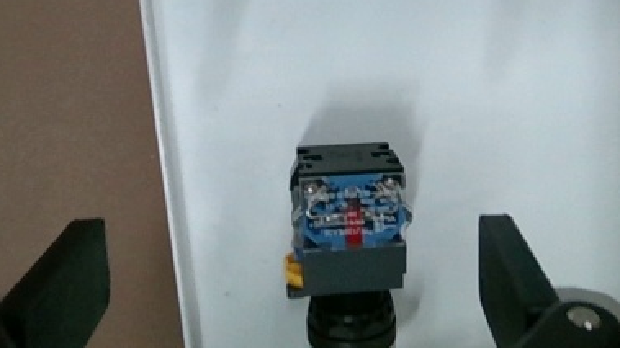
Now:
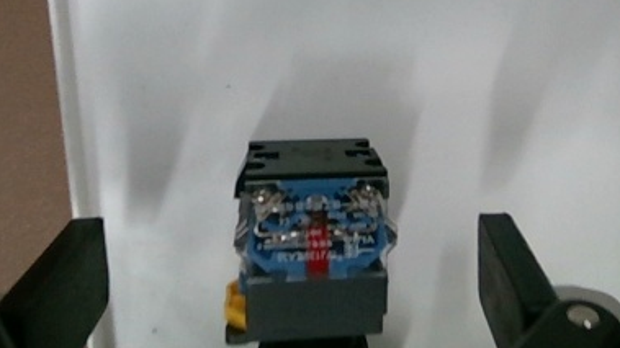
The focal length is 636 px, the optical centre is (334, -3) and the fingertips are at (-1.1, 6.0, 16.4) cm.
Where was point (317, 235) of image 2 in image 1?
[353, 216]
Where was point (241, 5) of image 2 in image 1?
[288, 44]
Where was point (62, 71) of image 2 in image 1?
[157, 99]
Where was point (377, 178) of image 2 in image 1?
[396, 173]
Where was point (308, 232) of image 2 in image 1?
[346, 214]
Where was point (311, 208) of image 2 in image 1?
[348, 196]
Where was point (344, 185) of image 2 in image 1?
[372, 179]
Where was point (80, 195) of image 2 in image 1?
[172, 191]
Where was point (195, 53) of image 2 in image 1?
[254, 81]
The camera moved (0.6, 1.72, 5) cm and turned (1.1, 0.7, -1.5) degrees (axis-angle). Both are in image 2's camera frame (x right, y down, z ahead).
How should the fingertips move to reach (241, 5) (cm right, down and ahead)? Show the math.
In image 1: (288, 44)
Lens distortion: small
Without the rotation = (288, 44) rotated by (-1.1, -0.7, 1.5) degrees = (279, 55)
Parallax in y = 55 − 5 = 50 px
Pixels from centre = 55 − (-3) = 58 px
Depth = (focal length × move down − pixels from centre × move ahead) ÷ parallax = (636 × 1.72 − 58 × 5) ÷ 50 = (1093.92 − 290) ÷ 50 = 803.92 ÷ 50 = 16.1 cm
Right of the camera = (x − centre x) × depth ÷ focal length = (241 − 334) × 16.1 ÷ 636 = -2.4 cm
Down from the camera = (y − centre y) × depth ÷ focal length = (5 − (-3)) × 16.1 ÷ 636 = 0.2 cm
From the fingertips = (right, down, depth) − fingertips = (-2.4, 0.2, 16.1) − (-1.1, 6.0, 16.4) = (-1.3, -5.8, -0.3) cm
Is that point where the fingertips would close? no
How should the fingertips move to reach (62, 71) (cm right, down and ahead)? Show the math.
In image 1: (157, 99)
Lens distortion: small
Without the rotation = (157, 99) rotated by (-1.1, -0.7, 1.5) degrees = (145, 107)
Parallax in x = 145 − 62 = 83 px
Pixels from centre = 145 − 334 = -189 px
Depth = (focal length × move right − pixels from centre × move ahead) ÷ parallax = (636 × 0.6 − (-189) × 5) ÷ 83 = (381.6 − (-945)) ÷ 83 = 1326.6 ÷ 83 = 16.0 cm
Right of the camera = (x − centre x) × depth ÷ focal length = (62 − 334) × 16.0 ÷ 636 = -6.8 cm
Down from the camera = (y − centre y) × depth ÷ focal length = (71 − (-3)) × 16.0 ÷ 636 = 1.9 cm
From the fingertips = (right, down, depth) − fingertips = (-6.8, 1.9, 16.0) − (-1.1, 6.0, 16.4) = (-5.7, -4.1, -0.4) cm
Is that point where the fingertips would close? no
